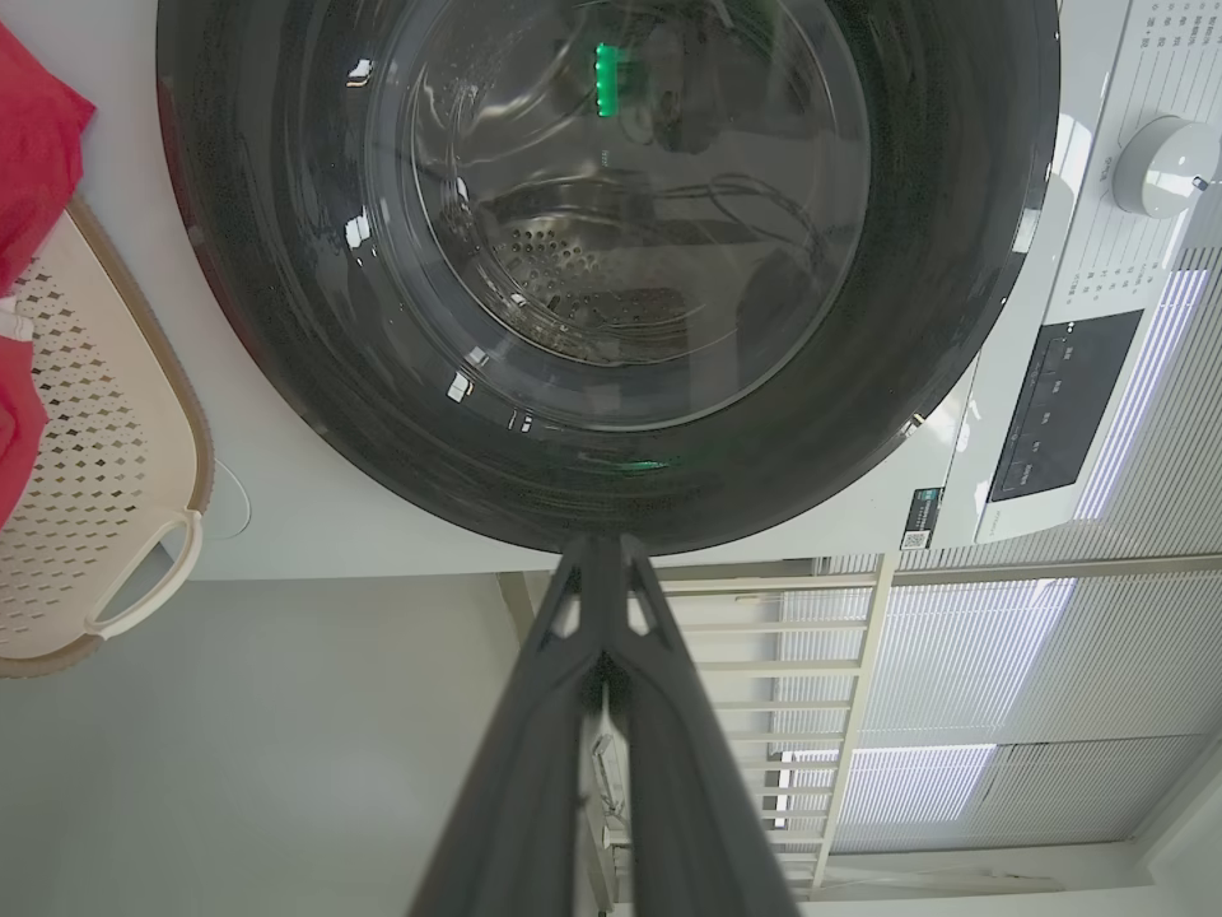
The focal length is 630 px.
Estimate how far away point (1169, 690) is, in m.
1.960
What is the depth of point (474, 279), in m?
0.433
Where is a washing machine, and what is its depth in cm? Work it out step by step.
Location: (688, 271)
Opposite edges: (211, 289), (1167, 289)
Apparent span = 1167 - 211 = 956 px
True span ≈ 60.4 cm
Distance from the camera = focal length × true span / apparent span = 630 × 60.4 / 956 = 39.8 cm
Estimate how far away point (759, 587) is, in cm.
159.1
